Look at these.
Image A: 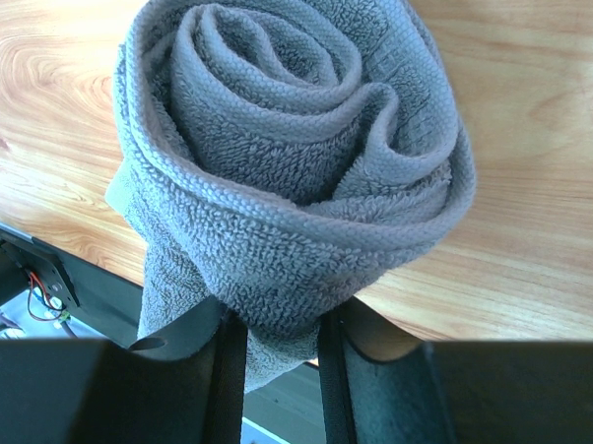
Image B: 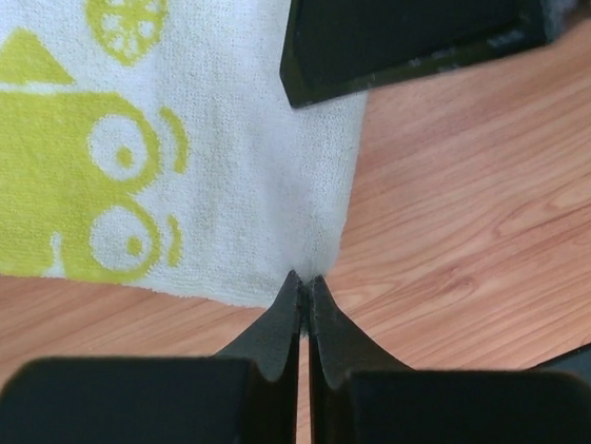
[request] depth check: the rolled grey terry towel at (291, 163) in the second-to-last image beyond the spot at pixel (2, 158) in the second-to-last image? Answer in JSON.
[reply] {"answer": false}
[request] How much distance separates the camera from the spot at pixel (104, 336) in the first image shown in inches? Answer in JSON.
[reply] {"answer_in": 17.1}
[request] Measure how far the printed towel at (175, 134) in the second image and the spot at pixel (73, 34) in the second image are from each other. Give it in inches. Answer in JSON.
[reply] {"answer_in": 1.8}
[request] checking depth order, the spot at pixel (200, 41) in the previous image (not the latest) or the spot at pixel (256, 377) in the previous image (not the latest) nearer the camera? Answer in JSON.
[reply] {"answer": "spot at pixel (200, 41) in the previous image (not the latest)"}
